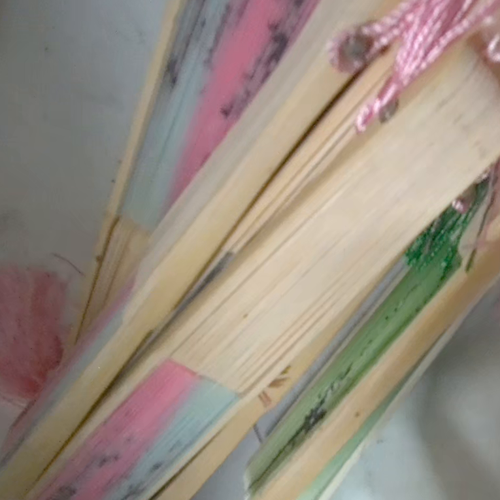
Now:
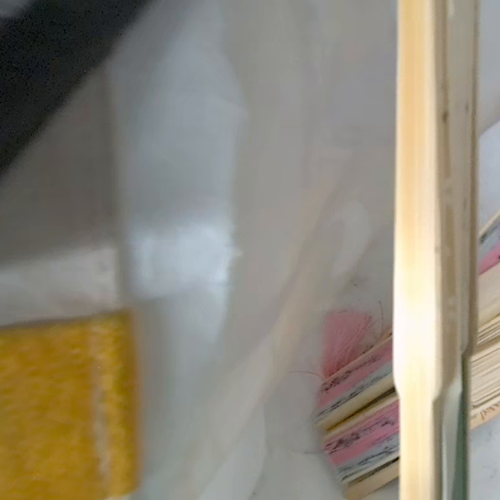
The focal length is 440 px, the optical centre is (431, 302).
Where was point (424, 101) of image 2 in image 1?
moved
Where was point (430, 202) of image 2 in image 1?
moved
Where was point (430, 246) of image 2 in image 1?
moved
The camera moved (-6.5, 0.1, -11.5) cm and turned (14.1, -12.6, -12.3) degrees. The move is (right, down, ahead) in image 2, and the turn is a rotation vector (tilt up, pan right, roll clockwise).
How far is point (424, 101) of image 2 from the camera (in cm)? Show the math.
Match in image 1: it moved, so can't triangulate
Depth by eye ≈ 8.9 cm
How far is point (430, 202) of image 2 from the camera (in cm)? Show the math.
Match in image 1: it moved, so can't triangulate
Depth by eye ≈ 8.8 cm
